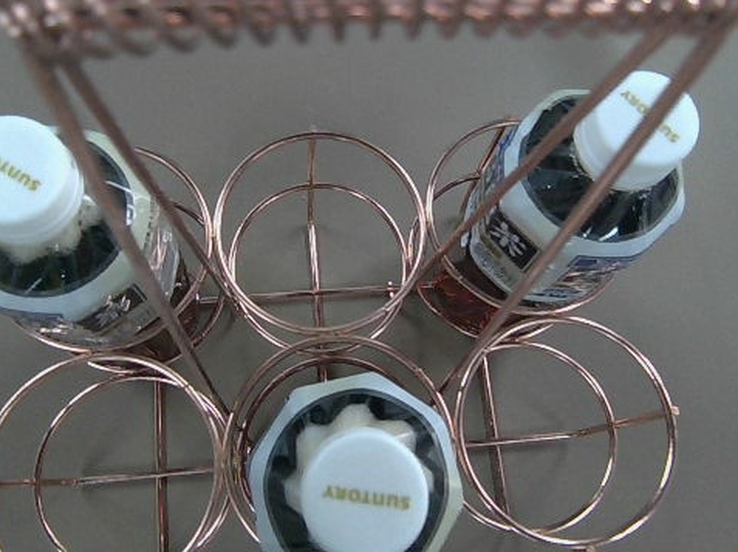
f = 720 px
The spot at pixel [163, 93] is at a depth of 43.2 centimeters.
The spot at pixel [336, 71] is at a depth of 44.7 centimeters.
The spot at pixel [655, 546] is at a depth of 38.1 centimeters.
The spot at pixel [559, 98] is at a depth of 25.0 centimeters.
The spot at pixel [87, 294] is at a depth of 21.7 centimeters.
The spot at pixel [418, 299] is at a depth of 41.1 centimeters.
